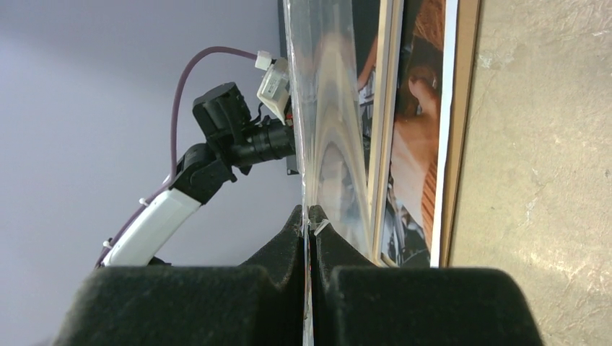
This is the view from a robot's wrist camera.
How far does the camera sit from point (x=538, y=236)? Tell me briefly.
That's 24.1 cm.
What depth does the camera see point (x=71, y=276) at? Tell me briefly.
Somewhere near 79.9 cm.
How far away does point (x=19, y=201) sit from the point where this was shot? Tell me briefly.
It's about 73.7 cm away.
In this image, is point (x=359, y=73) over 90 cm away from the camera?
Nope.
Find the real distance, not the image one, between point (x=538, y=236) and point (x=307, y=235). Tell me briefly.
Best guess: 22.6 cm.
